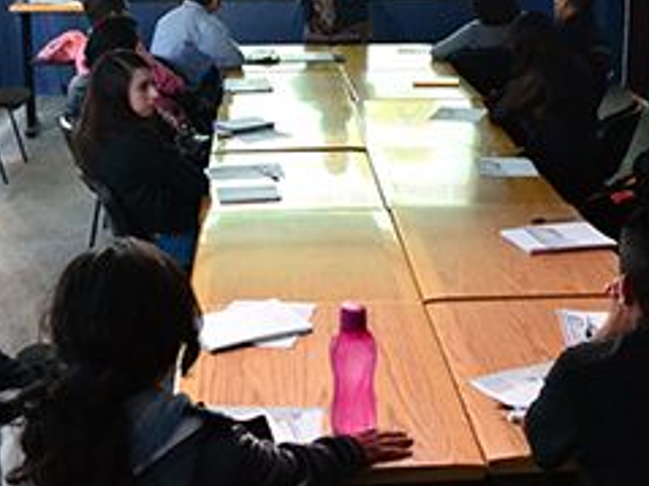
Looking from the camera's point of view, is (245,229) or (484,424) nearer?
(484,424)

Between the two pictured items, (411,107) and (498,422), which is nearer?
(498,422)

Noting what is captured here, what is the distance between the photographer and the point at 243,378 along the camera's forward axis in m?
2.72

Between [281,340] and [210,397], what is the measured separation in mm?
325

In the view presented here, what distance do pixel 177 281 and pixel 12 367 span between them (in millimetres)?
726

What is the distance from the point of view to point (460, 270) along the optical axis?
342cm

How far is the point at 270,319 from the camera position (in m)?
3.02

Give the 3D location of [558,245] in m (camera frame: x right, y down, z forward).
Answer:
(0.65, 0.01, 3.56)

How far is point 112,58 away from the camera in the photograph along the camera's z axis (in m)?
4.35

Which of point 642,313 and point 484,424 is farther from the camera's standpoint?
point 484,424

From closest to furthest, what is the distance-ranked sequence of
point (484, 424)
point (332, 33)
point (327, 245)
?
point (484, 424) < point (327, 245) < point (332, 33)

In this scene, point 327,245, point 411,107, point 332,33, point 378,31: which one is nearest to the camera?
point 327,245

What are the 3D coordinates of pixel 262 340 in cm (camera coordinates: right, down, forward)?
(-14, 22, 291)

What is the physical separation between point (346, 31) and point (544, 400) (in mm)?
6692

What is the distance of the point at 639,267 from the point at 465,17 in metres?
8.29

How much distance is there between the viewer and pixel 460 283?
330 cm

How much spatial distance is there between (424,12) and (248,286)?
23.4ft

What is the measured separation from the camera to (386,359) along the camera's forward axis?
2814mm

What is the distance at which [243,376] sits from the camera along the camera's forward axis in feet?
8.98

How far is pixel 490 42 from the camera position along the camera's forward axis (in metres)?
6.68

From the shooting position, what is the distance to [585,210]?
5.09 meters

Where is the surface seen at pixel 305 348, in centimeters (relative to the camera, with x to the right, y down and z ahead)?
(-4, 23, 288)

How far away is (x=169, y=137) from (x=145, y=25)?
524cm
